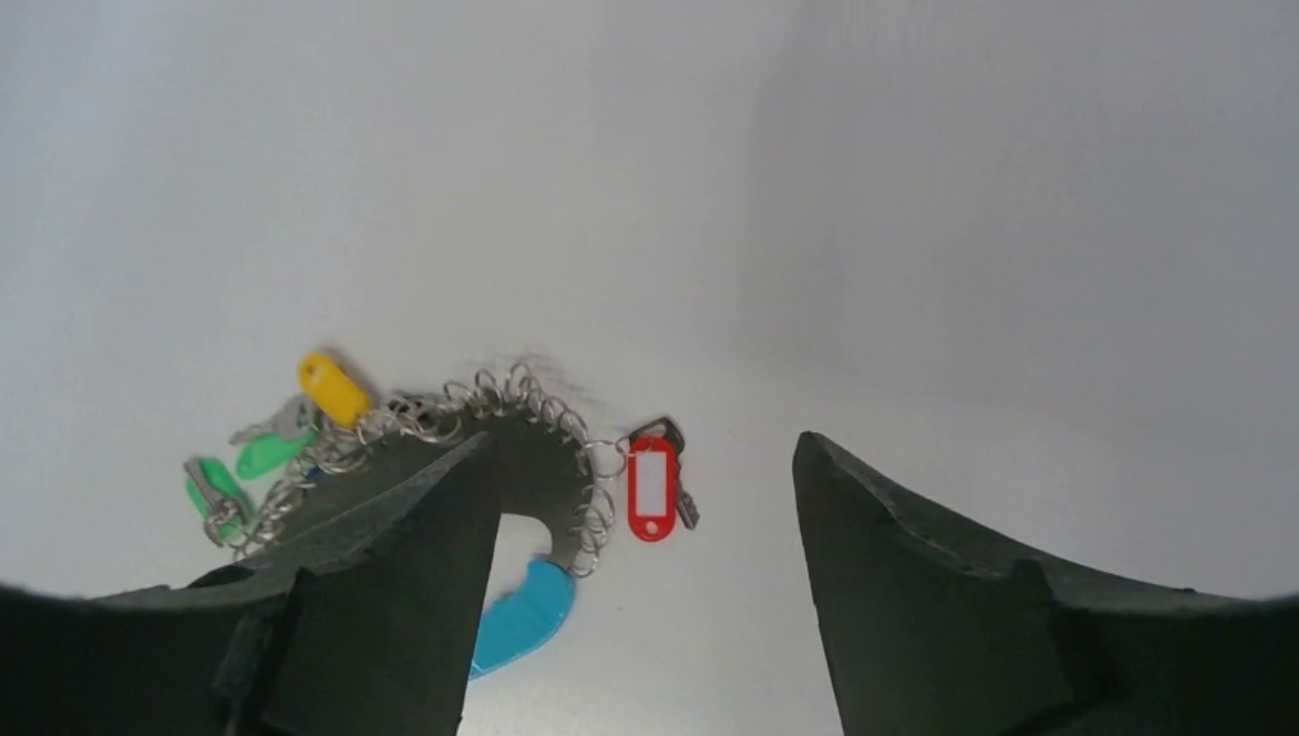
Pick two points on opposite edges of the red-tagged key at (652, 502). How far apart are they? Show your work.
Physical span ≈ 4.8 cm
Opposite edges: (652, 437), (652, 542)
Apparent span = 542 - 437 = 105 px
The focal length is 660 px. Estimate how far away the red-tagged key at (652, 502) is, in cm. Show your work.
Depth = focal length · physical span / apparent span = 660 · 4.8 / 105 = 30.2 cm
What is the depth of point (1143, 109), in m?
0.309
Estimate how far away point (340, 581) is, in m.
0.074
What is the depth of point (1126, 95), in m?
0.312
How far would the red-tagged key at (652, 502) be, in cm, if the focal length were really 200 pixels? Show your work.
Depth = focal length · physical span / apparent span = 200 · 4.8 / 105 = 9.1 cm
